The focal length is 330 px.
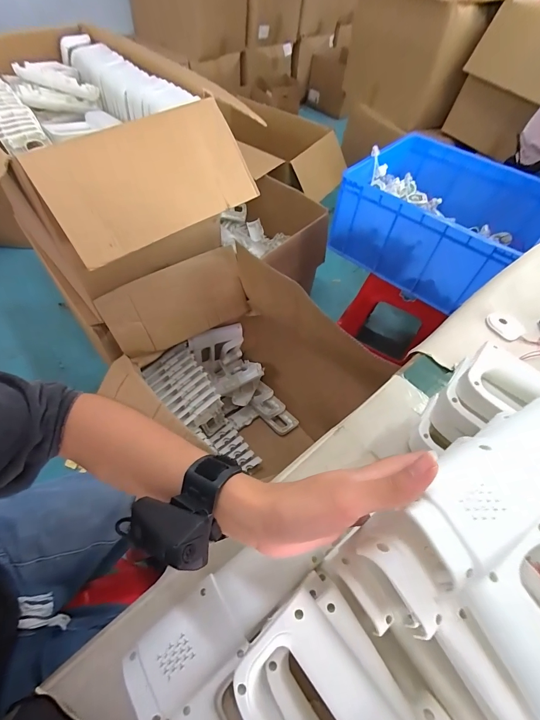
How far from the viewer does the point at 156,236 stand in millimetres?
671

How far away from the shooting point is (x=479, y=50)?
152.4 centimetres

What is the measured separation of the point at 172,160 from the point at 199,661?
2.577 feet

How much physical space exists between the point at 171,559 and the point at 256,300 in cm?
92.6

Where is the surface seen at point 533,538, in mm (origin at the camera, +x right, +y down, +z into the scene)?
(174, 121, 219)

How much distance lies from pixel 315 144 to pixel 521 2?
833 mm

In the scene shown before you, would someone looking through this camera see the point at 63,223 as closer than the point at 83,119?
Yes

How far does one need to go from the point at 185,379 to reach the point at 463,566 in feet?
3.191

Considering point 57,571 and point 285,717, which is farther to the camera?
point 57,571

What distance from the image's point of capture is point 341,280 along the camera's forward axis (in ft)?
5.885

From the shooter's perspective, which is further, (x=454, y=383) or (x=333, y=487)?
(x=454, y=383)

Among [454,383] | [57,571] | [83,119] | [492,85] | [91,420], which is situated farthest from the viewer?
[492,85]

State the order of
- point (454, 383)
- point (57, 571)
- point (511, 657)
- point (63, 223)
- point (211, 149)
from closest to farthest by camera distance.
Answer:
point (511, 657), point (454, 383), point (57, 571), point (63, 223), point (211, 149)

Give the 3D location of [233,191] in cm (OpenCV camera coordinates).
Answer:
(-8.4, -36.0, 74.5)

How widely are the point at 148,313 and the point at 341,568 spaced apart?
82.2 cm

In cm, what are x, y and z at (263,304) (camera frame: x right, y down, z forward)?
(-2.5, -16.9, 106.6)

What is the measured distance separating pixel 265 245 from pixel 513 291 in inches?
42.13

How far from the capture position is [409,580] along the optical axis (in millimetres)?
210

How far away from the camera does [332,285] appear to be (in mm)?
1831

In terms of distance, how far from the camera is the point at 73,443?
0.300 meters

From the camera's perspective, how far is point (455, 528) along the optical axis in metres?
0.201

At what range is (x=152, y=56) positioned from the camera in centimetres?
95.6

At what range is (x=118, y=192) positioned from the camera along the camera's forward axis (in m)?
0.642
